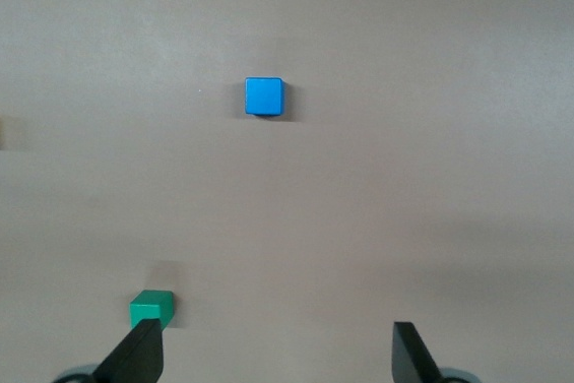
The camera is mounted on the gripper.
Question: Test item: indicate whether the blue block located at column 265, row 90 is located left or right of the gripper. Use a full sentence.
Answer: From the hand's current position, the blue block located at column 265, row 90 is to the left.

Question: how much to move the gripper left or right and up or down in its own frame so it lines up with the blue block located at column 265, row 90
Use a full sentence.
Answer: Aligning the claw with the blue block located at column 265, row 90 in the gripper's frame takes 4.2 centimeters to the left and 14.8 centimeters up.

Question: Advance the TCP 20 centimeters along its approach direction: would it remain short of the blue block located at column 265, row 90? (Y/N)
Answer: Y

